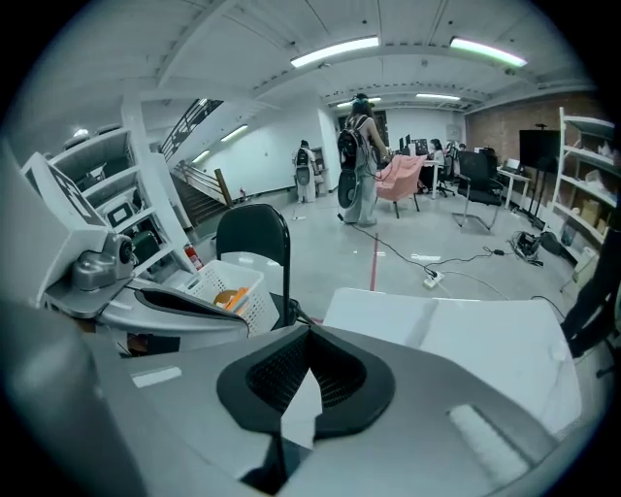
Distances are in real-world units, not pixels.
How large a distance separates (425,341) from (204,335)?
496 millimetres

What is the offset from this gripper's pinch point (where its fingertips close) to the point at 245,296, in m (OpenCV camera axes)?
(-0.162, 0.057, 0.243)

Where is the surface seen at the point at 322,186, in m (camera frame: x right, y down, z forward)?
(0.310, -1.803, 3.765)

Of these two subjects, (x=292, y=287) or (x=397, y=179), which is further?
(x=397, y=179)

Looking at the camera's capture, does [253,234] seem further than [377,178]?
No

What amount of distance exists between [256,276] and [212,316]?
1.165ft

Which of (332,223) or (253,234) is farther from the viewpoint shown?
(332,223)

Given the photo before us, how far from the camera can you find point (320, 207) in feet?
9.61

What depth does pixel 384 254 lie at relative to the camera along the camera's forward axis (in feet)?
4.33

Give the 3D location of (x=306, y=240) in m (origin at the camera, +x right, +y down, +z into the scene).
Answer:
(-0.065, -0.170, 1.891)

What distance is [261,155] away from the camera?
402.2 centimetres

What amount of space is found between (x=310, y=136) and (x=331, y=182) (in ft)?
4.55

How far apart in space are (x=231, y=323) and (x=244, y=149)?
5738mm

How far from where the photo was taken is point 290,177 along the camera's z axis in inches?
160.81

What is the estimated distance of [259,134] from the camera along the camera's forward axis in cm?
364.5

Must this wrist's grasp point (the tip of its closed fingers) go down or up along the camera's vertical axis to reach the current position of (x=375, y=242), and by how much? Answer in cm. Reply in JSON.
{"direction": "up", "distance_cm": 17.5}

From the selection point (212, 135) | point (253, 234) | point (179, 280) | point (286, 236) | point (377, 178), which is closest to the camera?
point (286, 236)

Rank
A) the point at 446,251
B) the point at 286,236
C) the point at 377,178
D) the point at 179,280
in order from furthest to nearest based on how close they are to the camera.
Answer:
the point at 377,178 → the point at 179,280 → the point at 446,251 → the point at 286,236

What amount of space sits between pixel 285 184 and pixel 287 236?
4.43m

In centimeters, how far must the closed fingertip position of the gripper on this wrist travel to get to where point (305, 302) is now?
102.1

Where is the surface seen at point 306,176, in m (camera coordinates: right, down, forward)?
(-0.114, -1.758, 3.112)

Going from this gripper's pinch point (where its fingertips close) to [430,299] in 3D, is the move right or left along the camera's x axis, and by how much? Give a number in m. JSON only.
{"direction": "right", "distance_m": 0.416}

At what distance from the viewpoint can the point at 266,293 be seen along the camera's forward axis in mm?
434

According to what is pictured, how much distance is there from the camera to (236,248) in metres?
0.58

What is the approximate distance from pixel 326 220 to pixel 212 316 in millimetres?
2296

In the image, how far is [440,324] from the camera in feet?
1.09

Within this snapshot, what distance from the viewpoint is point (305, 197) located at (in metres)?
3.46
